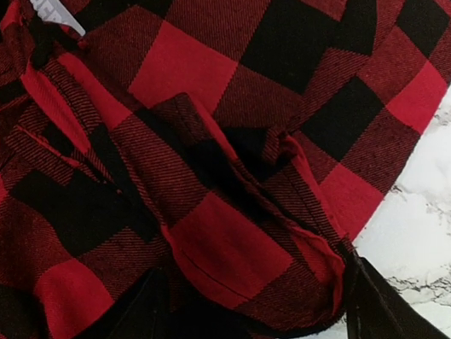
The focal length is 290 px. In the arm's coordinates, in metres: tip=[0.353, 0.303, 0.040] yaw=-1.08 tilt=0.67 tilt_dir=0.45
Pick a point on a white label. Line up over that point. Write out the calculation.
White label: pixel (51, 10)
Spot straight below the gripper: (249, 283)
Error right in the image ≈ -0.112 m
Error up in the image ≈ 0.130 m
Image right, in the arm's axes = (cos(yaw), sin(yaw)) = (cos(-1.08), sin(-1.08)) = (0.471, -0.882)
Image up, in the arm's axes = (-sin(yaw), cos(yaw)) = (0.882, 0.471)
Move = error right * image right + error up * image up = -0.112 * (0.471, -0.882) + 0.130 * (0.882, 0.471) = (0.062, 0.160) m
New position = tip + move = (0.353, 0.303) + (0.062, 0.160) = (0.415, 0.463) m
Distance to move = sqrt(0.062^2 + 0.160^2) = 0.172 m
Lined up already (within 0.02 m)? 0.172 >= 0.02, so no
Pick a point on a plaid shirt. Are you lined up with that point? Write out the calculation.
Plaid shirt: pixel (195, 151)
Spot straight below the gripper: (249, 283)
Error right in the image ≈ -0.019 m
Error up in the image ≈ 0.047 m
Image right, in the arm's axes = (cos(yaw), sin(yaw)) = (cos(-1.08), sin(-1.08)) = (0.471, -0.882)
Image up, in the arm's axes = (-sin(yaw), cos(yaw)) = (0.882, 0.471)
Move = error right * image right + error up * image up = -0.019 * (0.471, -0.882) + 0.047 * (0.882, 0.471) = (0.033, 0.039) m
New position = tip + move = (0.353, 0.303) + (0.033, 0.039) = (0.386, 0.342) m
Distance to move = sqrt(0.033^2 + 0.039^2) = 0.051 m
Lined up (within 0.02 m)? 0.051 >= 0.02, so no
